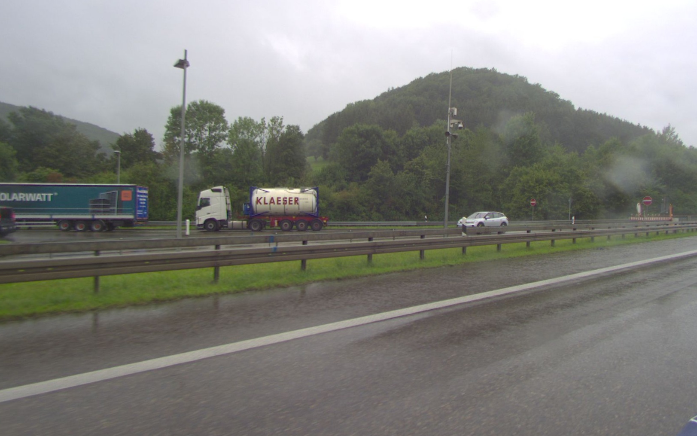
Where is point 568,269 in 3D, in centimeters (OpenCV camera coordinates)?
(556, 126, 1062)

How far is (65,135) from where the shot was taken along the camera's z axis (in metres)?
80.7

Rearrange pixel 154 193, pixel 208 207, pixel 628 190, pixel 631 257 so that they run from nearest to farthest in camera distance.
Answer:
1. pixel 631 257
2. pixel 208 207
3. pixel 628 190
4. pixel 154 193

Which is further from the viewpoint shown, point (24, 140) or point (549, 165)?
point (24, 140)

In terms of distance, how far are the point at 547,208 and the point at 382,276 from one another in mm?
49367

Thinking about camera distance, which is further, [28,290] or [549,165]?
[549,165]

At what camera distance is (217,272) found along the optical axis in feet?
33.9

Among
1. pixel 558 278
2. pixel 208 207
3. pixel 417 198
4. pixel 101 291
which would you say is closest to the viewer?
pixel 101 291

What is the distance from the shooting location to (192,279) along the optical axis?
828 cm

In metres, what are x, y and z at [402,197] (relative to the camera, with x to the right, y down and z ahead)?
(9.92, -3.56, 78.09)

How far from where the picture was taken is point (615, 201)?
55321mm

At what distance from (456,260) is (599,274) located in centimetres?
353

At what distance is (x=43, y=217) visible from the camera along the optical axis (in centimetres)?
3703

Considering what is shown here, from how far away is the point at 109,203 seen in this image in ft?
121

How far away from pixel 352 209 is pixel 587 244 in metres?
59.1

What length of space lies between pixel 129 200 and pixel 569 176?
52.0 m

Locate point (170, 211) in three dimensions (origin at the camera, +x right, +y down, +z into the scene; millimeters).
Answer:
(-27694, -993, 67521)

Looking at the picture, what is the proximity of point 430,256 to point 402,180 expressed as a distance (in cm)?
6656

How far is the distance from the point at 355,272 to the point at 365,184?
70.5m

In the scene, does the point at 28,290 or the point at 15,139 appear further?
the point at 15,139

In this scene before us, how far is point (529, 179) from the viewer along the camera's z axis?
5495 cm

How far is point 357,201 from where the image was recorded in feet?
246

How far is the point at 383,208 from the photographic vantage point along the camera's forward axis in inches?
3037
